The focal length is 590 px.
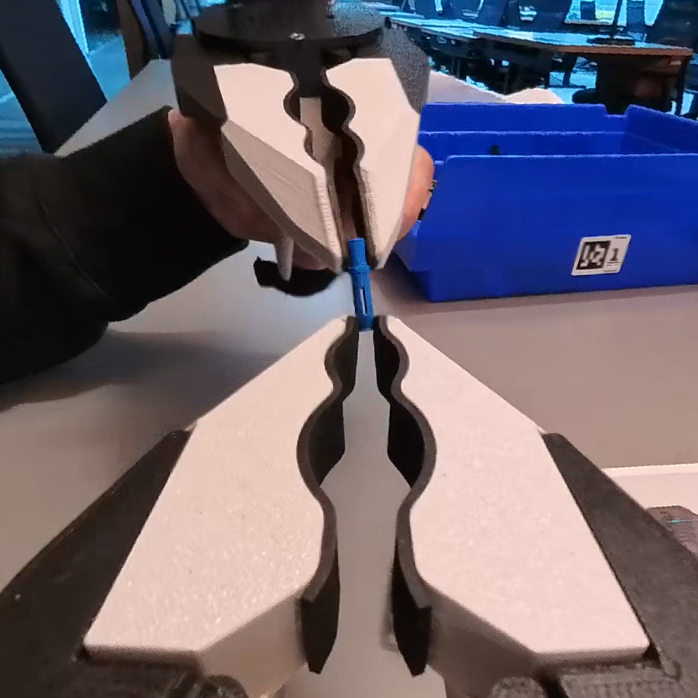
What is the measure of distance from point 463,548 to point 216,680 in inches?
1.29

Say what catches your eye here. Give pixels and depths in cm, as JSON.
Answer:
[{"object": "pin", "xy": [359, 280], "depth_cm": 15.3}]

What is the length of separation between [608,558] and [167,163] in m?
0.266

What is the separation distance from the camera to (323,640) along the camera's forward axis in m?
0.076

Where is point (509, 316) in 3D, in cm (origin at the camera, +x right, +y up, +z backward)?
(11.1, 2.2, -40.2)

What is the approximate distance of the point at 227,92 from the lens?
193mm

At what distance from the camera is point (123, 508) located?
80mm

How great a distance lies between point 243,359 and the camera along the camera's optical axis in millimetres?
344

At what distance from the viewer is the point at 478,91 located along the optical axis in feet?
1.796

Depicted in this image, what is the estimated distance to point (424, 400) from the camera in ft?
0.333

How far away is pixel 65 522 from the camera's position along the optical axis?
23.3 cm

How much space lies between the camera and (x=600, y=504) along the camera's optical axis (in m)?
0.080

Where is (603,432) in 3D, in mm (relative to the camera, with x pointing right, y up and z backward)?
(130, -43, -293)

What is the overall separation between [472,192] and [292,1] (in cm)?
16.4
